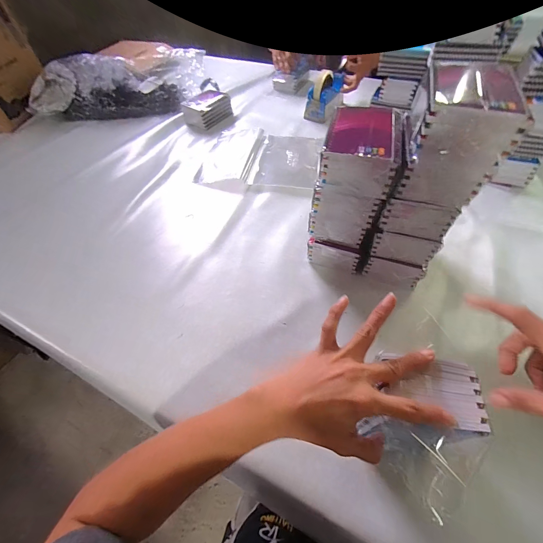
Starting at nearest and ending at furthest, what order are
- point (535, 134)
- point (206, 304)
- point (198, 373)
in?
point (198, 373)
point (206, 304)
point (535, 134)

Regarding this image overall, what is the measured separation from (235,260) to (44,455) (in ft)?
4.686

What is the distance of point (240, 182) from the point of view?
650 mm

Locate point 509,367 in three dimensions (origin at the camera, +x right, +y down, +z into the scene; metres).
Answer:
(0.219, 0.088, 0.247)

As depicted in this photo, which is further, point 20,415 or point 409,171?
point 20,415

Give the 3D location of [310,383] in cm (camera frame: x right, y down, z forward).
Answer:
(3.5, 9.9, 23.7)

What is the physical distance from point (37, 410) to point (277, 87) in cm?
163.6

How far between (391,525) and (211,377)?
0.266 metres

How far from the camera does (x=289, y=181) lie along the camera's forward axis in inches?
25.95

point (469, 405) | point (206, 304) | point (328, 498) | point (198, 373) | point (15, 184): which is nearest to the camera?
point (469, 405)

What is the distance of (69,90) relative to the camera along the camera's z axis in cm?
80.4

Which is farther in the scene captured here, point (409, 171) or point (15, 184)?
point (15, 184)

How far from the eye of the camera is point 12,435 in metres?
1.144

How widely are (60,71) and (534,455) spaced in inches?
53.59

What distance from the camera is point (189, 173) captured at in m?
0.672

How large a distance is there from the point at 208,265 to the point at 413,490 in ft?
1.408

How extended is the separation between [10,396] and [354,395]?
63.10 inches

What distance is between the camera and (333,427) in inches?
8.88

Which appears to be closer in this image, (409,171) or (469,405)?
(469,405)

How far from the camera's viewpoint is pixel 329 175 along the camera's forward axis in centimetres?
35.0

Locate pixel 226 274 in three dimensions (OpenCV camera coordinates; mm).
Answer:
(-83, 6, 493)

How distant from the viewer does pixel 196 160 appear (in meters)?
0.709

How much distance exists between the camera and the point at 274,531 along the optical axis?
39.8 centimetres
